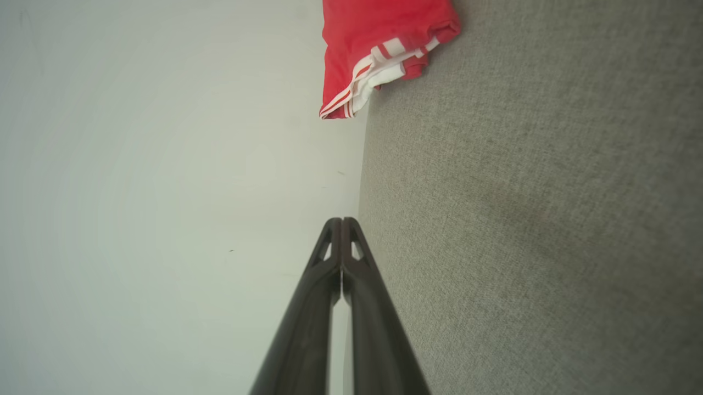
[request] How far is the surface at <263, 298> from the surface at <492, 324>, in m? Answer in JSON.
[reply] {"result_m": 0.558}
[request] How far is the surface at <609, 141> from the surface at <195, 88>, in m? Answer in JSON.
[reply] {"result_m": 0.508}
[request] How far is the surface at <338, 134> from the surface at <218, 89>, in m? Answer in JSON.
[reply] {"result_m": 0.211}
